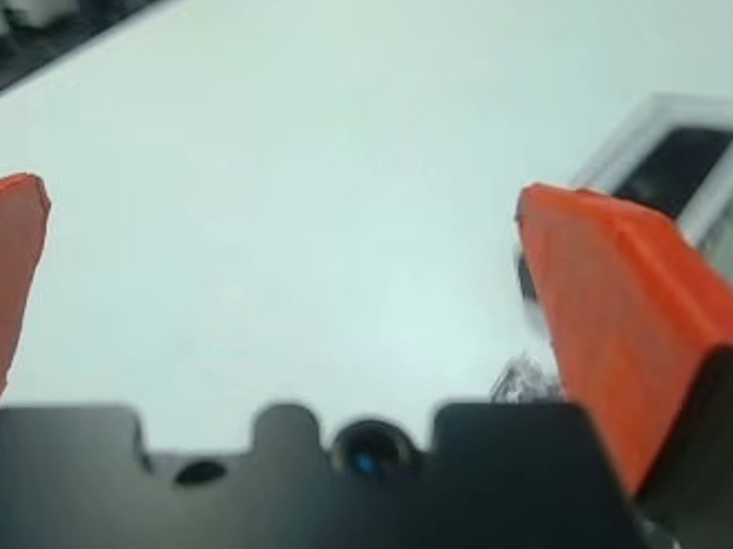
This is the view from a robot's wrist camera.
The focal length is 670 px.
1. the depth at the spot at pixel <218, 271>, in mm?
~298mm
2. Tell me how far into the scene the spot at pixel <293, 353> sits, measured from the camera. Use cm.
~25.1cm
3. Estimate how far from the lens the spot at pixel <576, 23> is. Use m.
~0.403m
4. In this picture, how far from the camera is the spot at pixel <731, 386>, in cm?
~7.9cm
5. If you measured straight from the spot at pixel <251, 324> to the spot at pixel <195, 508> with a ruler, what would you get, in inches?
~8.6in
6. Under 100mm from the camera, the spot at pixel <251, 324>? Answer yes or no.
no
